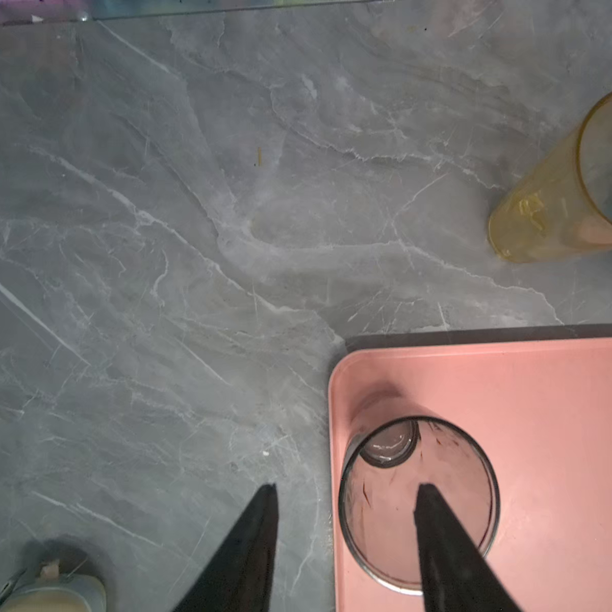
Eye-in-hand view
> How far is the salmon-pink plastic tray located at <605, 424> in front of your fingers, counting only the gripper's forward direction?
Looks like 17.7cm.
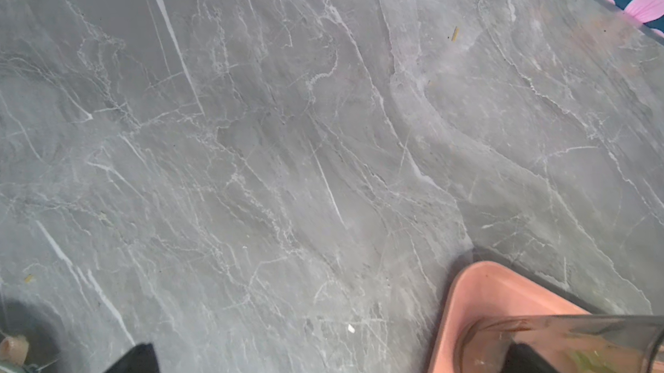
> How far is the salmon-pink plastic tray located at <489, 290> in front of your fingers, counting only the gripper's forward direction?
Looks like 14.9cm.
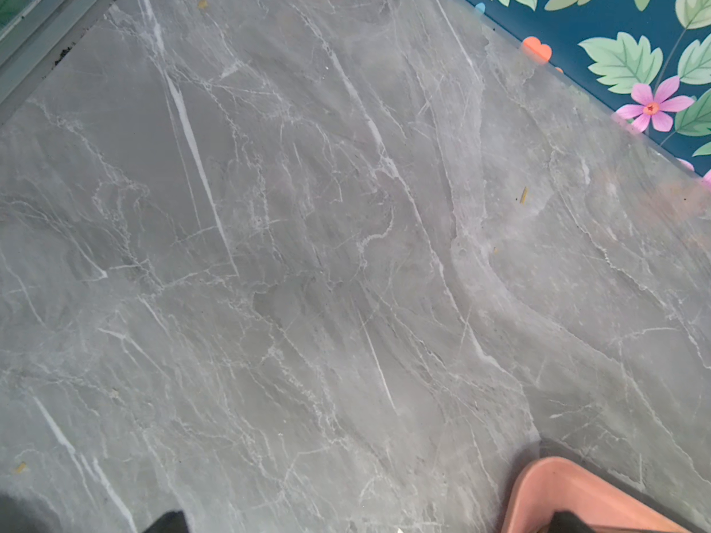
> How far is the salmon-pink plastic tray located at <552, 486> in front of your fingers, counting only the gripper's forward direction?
Looks like 12.2cm.
